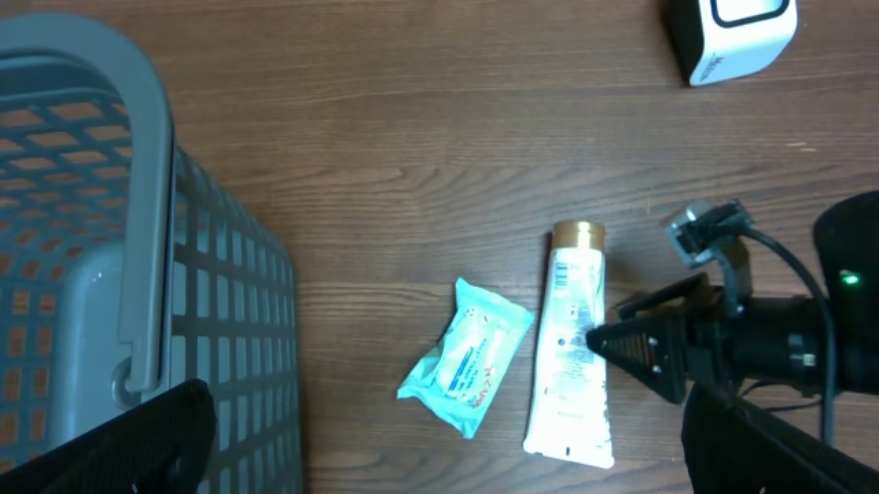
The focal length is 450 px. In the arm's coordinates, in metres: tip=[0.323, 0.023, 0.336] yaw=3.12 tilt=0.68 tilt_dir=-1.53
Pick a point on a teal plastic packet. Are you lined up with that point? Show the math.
Teal plastic packet: at (453, 379)
Going straight down, the gripper lands at: (455, 363)
Gap right in the picture: about -0.002 m
Gap up in the picture: about -0.014 m
Picture right, in the arm's axes = (cos(yaw), sin(yaw)) = (cos(3.12), sin(3.12)) = (-1.000, 0.022)
Picture up, in the arm's axes = (-sin(yaw), cos(yaw)) = (-0.022, -1.000)
Move = gap right * picture right + gap up * picture up = -0.002 * (-1.000, 0.022) + (-0.014) * (-0.022, -1.000) = (0.002, 0.014) m
Target = tip + move = (0.323, 0.023) + (0.002, 0.014) = (0.325, 0.037) m
Distance to move = sqrt(0.002^2 + 0.014^2) = 0.014 m
Lined up (within 0.02 m)? 0.014 < 0.02, so yes
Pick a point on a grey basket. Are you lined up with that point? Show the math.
Grey basket: at (147, 303)
Going straight down, the gripper lands at: (455, 363)
Gap right in the picture: about -0.115 m
Gap up in the picture: about 0.028 m
Picture right, in the arm's axes = (cos(yaw), sin(yaw)) = (cos(3.12), sin(3.12)) = (-1.000, 0.022)
Picture up, in the arm's axes = (-sin(yaw), cos(yaw)) = (-0.022, -1.000)
Move = gap right * picture right + gap up * picture up = -0.115 * (-1.000, 0.022) + 0.028 * (-0.022, -1.000) = (0.114, -0.031) m
Target = tip + move = (0.323, 0.023) + (0.114, -0.031) = (0.437, -0.008) m
Distance to move = sqrt(0.114^2 + (-0.031)^2) = 0.118 m
Lined up (within 0.02 m)? 0.118 >= 0.02, so no
